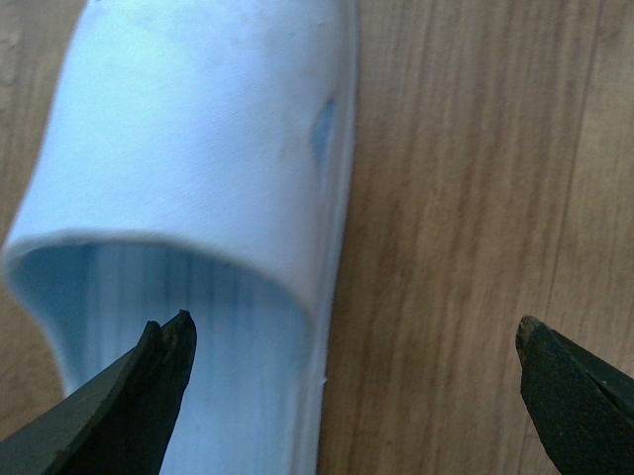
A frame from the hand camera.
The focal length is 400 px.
Operator: how much distance between gripper fingers and the pale blue moulded open-toe slide at pixel (x=190, y=183)
Answer in metres. Return JSON.
Robot: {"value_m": 0.053}
